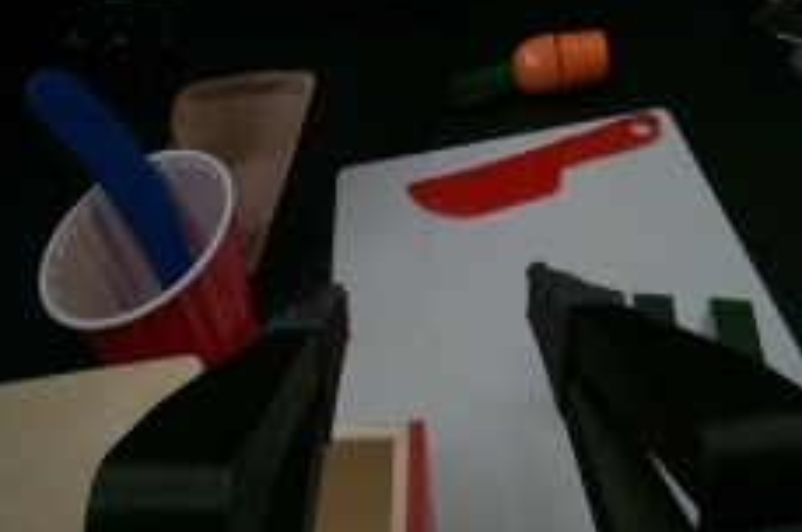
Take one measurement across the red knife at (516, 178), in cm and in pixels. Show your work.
Real size ~ 17.0 cm
Edges: (424, 207), (658, 134)
Size in the image = sqrt((658 - 424)**2 + (207 - 134)**2) = 245 px
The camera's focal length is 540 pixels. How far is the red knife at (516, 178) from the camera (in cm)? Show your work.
Distance from the camera = focal length * real size / size in the image = 540 * 17.0 / 245 = 37.5 cm
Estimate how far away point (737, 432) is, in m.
0.073
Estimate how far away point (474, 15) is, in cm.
53.5
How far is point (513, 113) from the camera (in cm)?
42.7
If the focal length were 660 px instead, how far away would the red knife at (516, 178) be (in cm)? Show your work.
Distance from the camera = focal length * real size / size in the image = 660 * 17.0 / 245 = 45.8 cm
